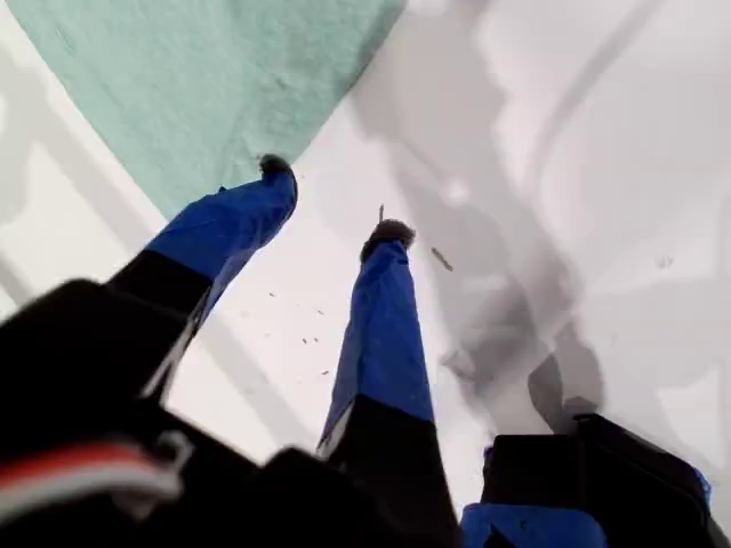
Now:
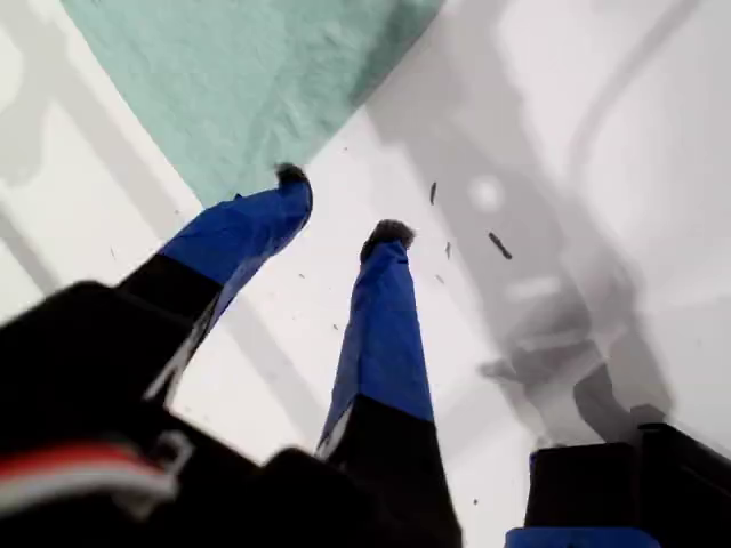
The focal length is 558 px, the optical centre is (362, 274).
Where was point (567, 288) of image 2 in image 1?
[511, 287]
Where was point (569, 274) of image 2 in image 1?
[511, 274]
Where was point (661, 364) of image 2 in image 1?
[600, 351]
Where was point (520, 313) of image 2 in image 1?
[472, 313]
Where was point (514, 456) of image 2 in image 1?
[480, 451]
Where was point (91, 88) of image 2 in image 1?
[72, 130]
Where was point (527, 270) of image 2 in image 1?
[474, 273]
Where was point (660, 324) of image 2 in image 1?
[595, 314]
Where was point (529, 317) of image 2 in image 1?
[481, 317]
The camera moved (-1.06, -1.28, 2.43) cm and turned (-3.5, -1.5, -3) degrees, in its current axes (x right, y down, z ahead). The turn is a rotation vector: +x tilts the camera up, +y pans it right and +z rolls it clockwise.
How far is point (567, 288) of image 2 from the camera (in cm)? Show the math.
In image 1: (511, 287)
Lens distortion: small
Corrected for the turn = (511, 287) rotated by (3.5, 1.5, 3) degrees = (527, 261)
Parallax in x = 527 - 567 = -40 px
Pixels from centre = 527 - 362 = 165 px
Depth = (focal length * move right - pixels from centre * move ahead) / parallax = (558 * (-1.06) - 165 * 2.43) / (-40) = (-591.48 - 400.95) / (-40) = -992.43 / (-40) = 24.8 cm
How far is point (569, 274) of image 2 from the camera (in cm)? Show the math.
In image 1: (511, 274)
Lens distortion: small
Corrected for the turn = (511, 274) rotated by (3.5, 1.5, 3) degrees = (528, 248)
Parallax in x = 528 - 569 = -41 px
Pixels from centre = 528 - 362 = 166 px
Depth = (focal length * move right - pixels from centre * move ahead) / parallax = (558 * (-1.06) - 166 * 2.43) / (-41) = (-591.48 - 403.38) / (-41) = -994.86 / (-41) = 24.3 cm
